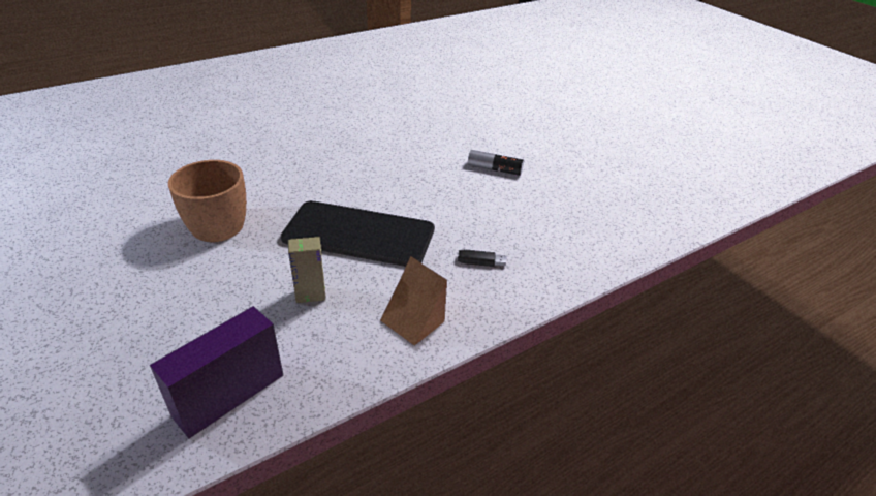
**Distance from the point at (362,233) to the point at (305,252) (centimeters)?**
12.0

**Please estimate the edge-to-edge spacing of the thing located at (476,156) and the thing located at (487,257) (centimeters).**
16.3

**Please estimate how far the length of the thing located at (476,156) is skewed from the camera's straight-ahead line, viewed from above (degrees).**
74

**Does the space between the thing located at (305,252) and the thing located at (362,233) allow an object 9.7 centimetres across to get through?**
No.

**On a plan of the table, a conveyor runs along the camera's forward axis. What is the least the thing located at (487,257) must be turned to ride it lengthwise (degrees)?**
85

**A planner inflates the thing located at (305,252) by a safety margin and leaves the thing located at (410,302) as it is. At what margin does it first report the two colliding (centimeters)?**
5.9

